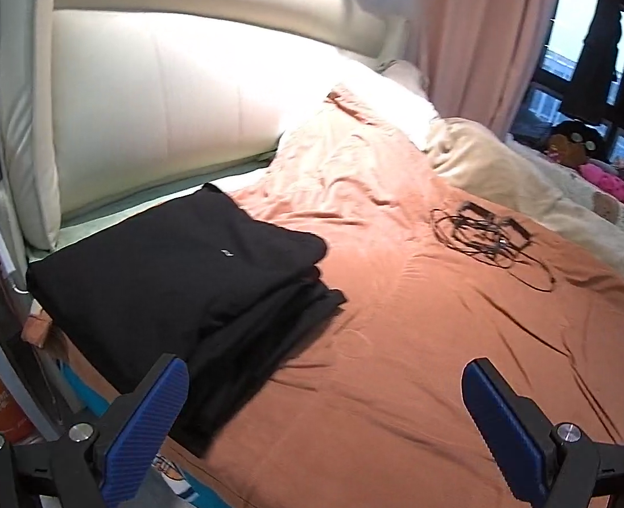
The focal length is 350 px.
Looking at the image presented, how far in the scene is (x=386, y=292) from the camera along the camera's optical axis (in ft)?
1.91

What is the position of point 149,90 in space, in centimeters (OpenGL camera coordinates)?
(-31.1, 31.1, -56.5)

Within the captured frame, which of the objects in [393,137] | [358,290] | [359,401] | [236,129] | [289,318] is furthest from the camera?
[393,137]

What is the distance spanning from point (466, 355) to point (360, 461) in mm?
260

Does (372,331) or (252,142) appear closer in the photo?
(372,331)

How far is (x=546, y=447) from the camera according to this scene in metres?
0.06

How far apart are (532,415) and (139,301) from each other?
323mm

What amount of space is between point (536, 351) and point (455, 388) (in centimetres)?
23.3

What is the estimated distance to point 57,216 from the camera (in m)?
0.46

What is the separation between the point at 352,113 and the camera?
1012mm

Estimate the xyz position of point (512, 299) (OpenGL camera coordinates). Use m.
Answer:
(0.425, -0.096, -0.653)

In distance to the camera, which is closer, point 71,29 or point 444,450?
point 444,450

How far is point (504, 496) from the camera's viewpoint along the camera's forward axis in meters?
0.28

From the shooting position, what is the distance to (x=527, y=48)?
1208mm

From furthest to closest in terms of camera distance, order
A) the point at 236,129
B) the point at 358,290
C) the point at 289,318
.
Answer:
the point at 236,129 > the point at 358,290 > the point at 289,318

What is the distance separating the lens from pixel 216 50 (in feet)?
2.26

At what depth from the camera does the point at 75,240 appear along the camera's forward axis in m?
0.49

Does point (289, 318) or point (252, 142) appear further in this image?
point (252, 142)

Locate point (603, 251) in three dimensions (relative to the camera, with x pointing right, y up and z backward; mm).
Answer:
(1023, 16, -918)

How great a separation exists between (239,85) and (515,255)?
2.755 feet

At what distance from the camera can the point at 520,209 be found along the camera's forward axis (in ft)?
3.50

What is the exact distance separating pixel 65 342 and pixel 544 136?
7.844 ft

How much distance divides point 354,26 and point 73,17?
1.12m
